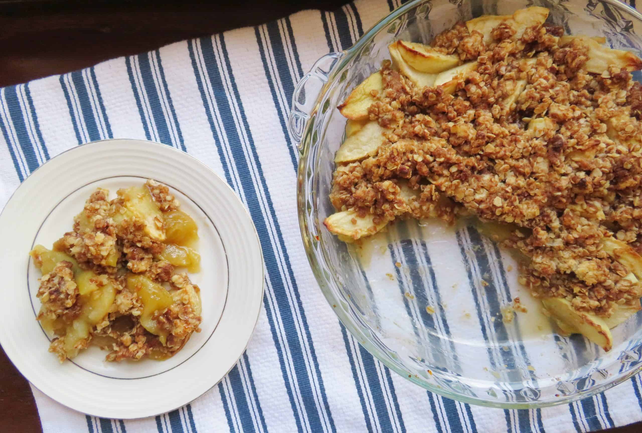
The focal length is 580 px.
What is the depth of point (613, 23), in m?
0.39
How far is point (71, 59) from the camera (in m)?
0.45
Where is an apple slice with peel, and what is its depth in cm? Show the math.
Location: (510, 20)
Edges: (468, 29), (547, 15)
Apparent size = √((547 - 468)² + (29 - 15)²) = 80 px
Real size ≈ 5.3 cm
Distance from the camera = focal length × real size / apparent size = 580 × 5.3 / 80 = 38.4 cm
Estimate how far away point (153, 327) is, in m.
0.41
